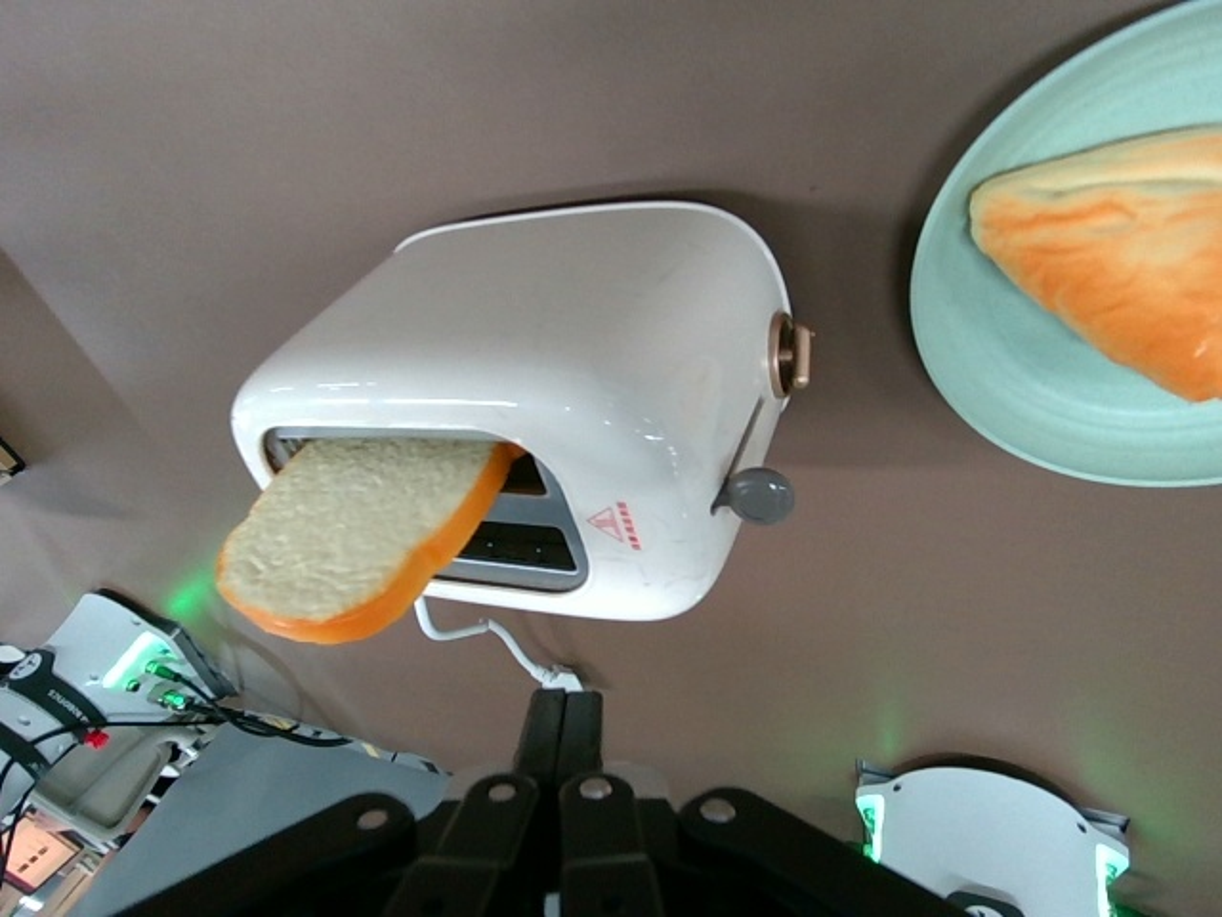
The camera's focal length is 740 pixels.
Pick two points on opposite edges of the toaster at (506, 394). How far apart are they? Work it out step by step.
Actual size ≈ 22.3 cm
Opposite edges: (262, 365), (774, 426)
Size in pixels = sqrt((774 - 262)^2 + (426 - 365)^2) = 516 px
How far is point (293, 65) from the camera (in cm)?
38.2
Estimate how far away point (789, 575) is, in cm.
49.3
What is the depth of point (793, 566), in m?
0.485
